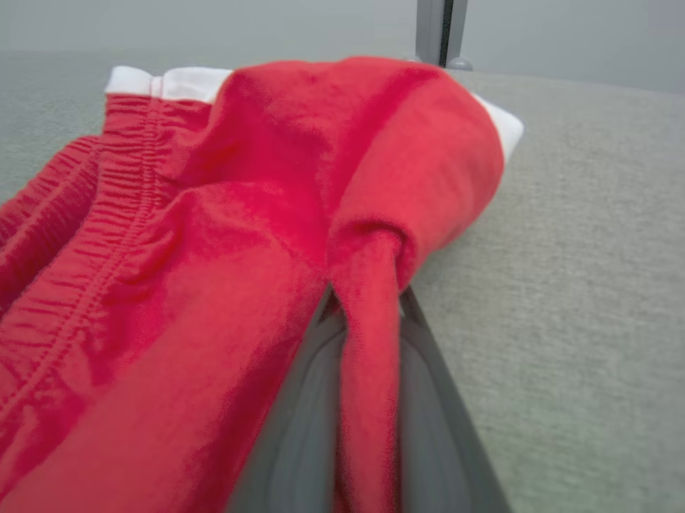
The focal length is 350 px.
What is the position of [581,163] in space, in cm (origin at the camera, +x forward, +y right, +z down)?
(14.8, 10.9, -4.3)

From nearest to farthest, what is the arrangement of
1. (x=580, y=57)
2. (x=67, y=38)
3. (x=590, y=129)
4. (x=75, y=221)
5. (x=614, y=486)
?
(x=614, y=486)
(x=75, y=221)
(x=590, y=129)
(x=580, y=57)
(x=67, y=38)

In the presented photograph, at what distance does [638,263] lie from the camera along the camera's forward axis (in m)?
0.11

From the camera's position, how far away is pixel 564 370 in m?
0.10

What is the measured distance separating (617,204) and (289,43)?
21.12 inches

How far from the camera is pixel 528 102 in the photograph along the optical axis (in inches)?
7.39

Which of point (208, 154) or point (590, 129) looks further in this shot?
point (590, 129)

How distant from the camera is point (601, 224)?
125 mm

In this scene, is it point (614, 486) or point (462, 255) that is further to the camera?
point (462, 255)

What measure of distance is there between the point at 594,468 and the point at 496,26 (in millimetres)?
500

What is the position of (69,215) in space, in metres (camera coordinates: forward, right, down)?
(0.130, -0.097, -0.015)

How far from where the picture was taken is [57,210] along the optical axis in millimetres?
130

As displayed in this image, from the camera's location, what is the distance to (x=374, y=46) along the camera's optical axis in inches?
19.11

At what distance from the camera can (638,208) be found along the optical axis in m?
0.13

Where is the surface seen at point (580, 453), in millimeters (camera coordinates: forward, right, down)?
(83, 61, 51)

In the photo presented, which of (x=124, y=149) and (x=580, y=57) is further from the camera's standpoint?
(x=580, y=57)

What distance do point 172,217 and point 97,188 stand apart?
1.35 inches

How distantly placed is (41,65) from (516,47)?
20.03 inches

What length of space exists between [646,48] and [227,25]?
0.58 meters

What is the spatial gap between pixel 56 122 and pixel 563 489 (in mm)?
300

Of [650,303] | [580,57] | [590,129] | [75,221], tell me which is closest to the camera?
[650,303]

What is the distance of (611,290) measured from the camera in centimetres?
10.8

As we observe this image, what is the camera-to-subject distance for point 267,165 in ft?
0.39
